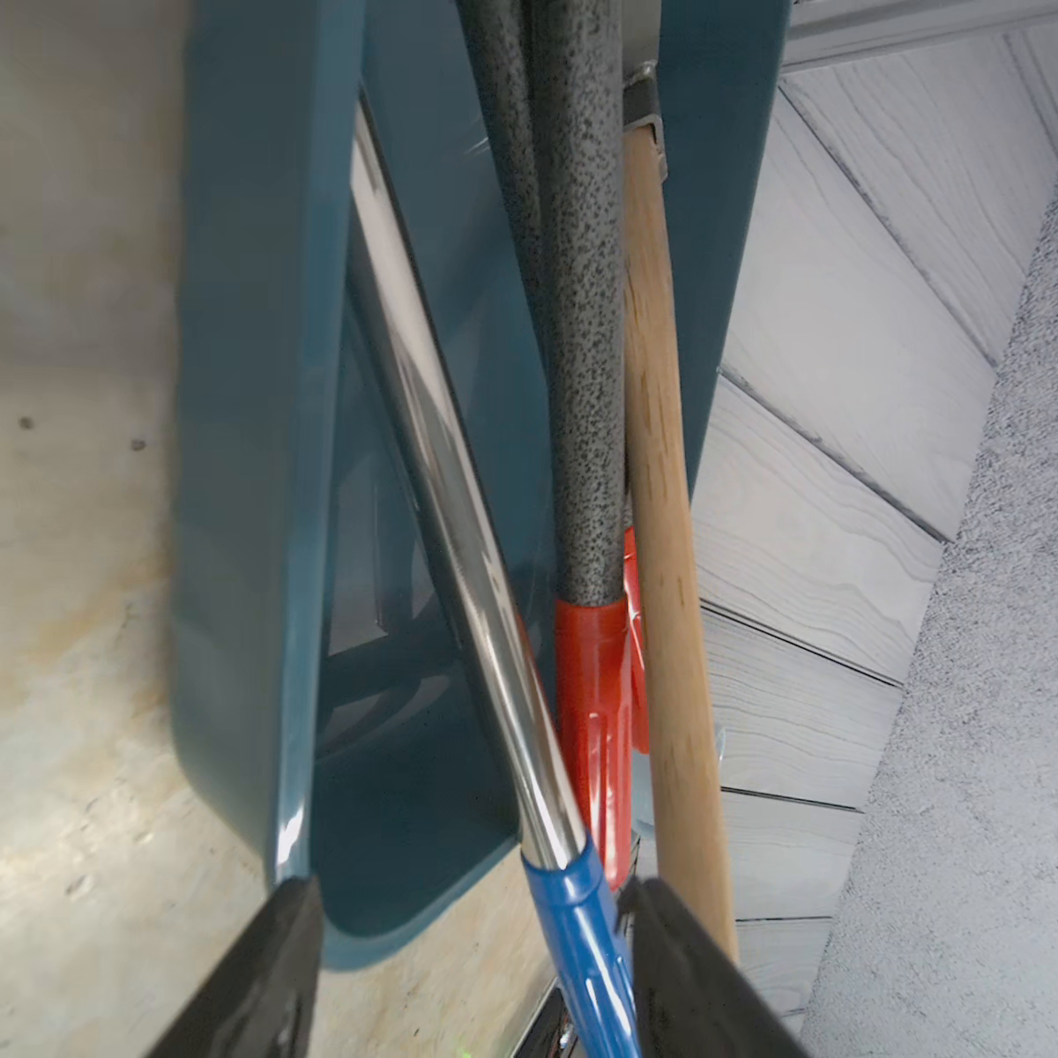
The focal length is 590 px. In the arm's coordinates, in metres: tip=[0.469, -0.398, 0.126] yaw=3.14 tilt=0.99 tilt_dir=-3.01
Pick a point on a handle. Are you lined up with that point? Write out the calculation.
Handle: pixel (693, 853)
Going straight down, the gripper lands at: (118, 691)
Offset right in the image ~ 0.074 m
Offset up in the image ~ -0.042 m
Image right, in the arm's axes = (cos(yaw), sin(yaw)) = (cos(3.14), sin(3.14)) = (-1.000, 0.002)
Image up, in the arm's axes = (-sin(yaw), cos(yaw)) = (-0.002, -1.000)
Move = offset right * image right + offset up * image up = 0.074 * (-1.000, 0.002) + (-0.042) * (-0.002, -1.000) = (-0.074, 0.042) m
New position = tip + move = (0.469, -0.398) + (-0.074, 0.042) = (0.395, -0.356) m
Distance to move = sqrt((-0.074)**2 + 0.042**2) = 0.085 m
Lined up (within 0.02 m)? 0.085 >= 0.02, so no
